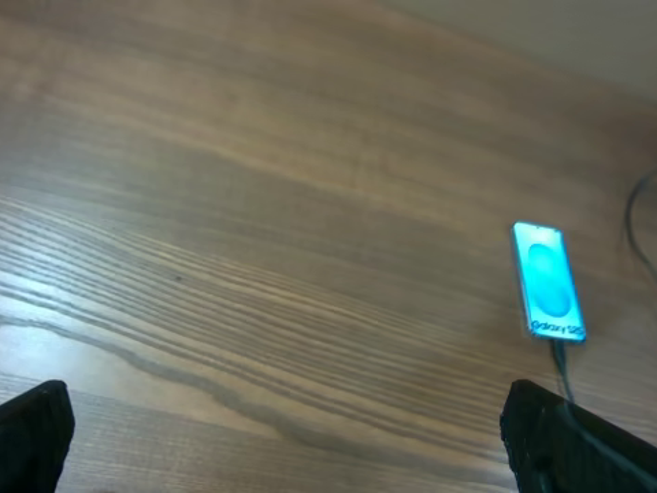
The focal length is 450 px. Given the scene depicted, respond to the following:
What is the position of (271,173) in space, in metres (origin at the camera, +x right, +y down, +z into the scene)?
(-0.065, -0.083, 0.501)

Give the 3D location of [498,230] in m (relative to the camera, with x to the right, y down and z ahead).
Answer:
(0.208, -0.019, 0.564)

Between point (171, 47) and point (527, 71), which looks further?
point (527, 71)

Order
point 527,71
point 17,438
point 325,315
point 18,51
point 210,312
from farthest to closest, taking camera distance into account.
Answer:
point 527,71
point 18,51
point 325,315
point 210,312
point 17,438

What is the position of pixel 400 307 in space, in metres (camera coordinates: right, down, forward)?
(0.074, 0.064, 0.474)

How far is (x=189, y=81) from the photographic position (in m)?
0.525

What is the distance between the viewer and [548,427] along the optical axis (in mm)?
83

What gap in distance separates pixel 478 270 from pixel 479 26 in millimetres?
429

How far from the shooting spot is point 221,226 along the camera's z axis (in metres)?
0.453

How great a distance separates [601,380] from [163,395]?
46.4 cm

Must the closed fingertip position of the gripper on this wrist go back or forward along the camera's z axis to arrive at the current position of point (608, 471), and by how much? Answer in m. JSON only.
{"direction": "back", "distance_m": 0.026}

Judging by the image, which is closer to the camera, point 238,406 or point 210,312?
point 238,406

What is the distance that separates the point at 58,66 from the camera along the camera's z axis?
480 millimetres

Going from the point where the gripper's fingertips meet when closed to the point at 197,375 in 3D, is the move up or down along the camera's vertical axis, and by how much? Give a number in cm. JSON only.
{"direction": "down", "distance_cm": 8.0}

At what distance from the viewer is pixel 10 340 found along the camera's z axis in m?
0.347

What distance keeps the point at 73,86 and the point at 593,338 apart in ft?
2.158

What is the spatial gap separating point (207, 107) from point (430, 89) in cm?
32.3

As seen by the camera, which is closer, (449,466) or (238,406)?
(238,406)

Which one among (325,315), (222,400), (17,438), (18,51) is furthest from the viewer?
(18,51)

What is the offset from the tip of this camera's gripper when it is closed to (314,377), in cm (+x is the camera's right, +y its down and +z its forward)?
(-0.5, 8.8, 31.9)

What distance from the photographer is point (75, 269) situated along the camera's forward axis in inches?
15.30

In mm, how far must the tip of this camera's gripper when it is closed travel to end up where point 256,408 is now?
315

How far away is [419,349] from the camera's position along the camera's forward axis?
1.506 feet

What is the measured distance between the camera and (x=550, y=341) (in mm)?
513

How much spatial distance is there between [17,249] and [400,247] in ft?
1.266

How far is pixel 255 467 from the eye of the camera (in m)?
0.365

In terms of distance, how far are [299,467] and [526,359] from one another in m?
0.272
